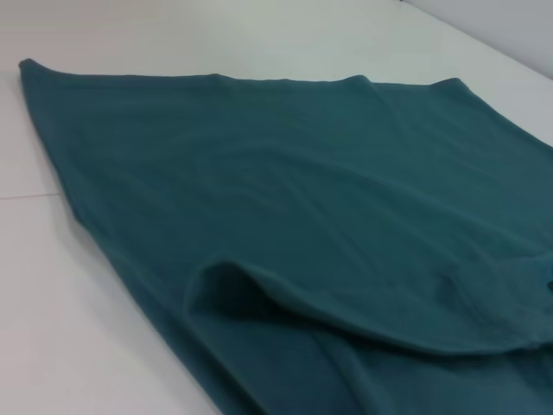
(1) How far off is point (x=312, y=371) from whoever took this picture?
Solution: 25.9 cm.
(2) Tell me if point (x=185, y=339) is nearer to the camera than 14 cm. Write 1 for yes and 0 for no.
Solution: 0
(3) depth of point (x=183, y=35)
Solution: 64.2 cm.
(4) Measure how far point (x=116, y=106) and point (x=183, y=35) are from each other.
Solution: 23.6 cm.
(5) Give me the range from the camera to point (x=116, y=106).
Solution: 44.4 cm.
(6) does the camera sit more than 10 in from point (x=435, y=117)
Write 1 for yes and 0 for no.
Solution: 1
